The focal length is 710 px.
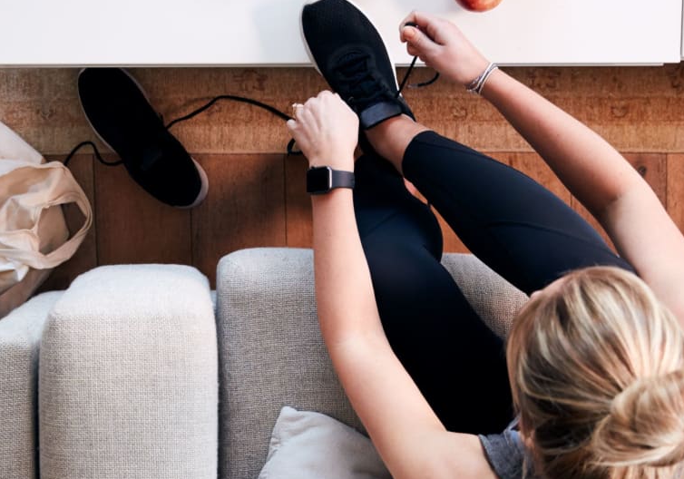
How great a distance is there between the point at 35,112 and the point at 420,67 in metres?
0.78

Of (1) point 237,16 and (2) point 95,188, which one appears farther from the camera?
(2) point 95,188

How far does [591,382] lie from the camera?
0.64 metres

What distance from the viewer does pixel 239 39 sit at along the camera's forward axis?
110 centimetres

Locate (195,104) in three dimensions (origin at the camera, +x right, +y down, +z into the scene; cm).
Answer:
(-30, -27, 144)

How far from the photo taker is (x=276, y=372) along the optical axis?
108 cm

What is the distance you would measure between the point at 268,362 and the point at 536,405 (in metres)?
0.50

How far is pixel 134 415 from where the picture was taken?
936 mm

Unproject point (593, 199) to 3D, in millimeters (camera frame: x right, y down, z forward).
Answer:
(368, -58, 1059)

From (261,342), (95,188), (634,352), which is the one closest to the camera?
(634,352)

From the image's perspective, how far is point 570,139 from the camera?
42.2 inches

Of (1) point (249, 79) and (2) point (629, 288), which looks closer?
(2) point (629, 288)

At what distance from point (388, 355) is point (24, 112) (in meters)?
0.96

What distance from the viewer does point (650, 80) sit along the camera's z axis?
151 centimetres

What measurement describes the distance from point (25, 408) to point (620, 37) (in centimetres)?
106

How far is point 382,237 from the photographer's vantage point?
109 centimetres

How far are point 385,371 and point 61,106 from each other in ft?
3.07

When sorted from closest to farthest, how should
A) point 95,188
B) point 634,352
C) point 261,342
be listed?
point 634,352, point 261,342, point 95,188

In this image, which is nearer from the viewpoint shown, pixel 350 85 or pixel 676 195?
pixel 350 85

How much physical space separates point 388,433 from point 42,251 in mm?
835

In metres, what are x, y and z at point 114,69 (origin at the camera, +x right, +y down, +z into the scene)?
(-0.45, -0.34, 1.39)

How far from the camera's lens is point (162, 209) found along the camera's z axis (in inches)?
57.1

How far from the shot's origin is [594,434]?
629mm
